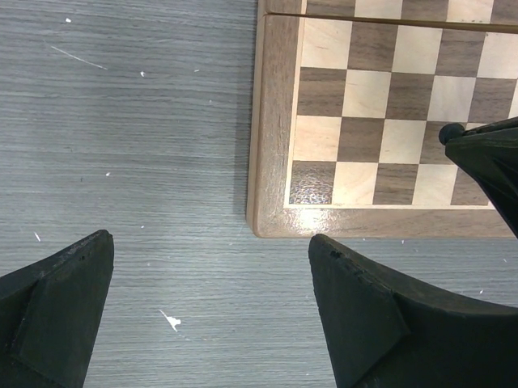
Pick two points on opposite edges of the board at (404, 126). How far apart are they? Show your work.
Actual size ≈ 14.2 cm
Edges: (398, 236), (410, 26)
Size in pixels = √((410 - 398)² + (236 - 26)²) = 210 px
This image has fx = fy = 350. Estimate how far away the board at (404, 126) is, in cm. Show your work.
Depth = focal length × actual size / size in pixels = 350 × 14.2 / 210 = 23.7 cm
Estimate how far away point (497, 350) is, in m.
0.052
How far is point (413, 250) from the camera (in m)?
0.288
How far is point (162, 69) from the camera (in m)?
0.235
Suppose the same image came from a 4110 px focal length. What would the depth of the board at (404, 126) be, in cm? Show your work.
Depth = focal length × actual size / size in pixels = 4110 × 14.2 / 210 = 277.9 cm
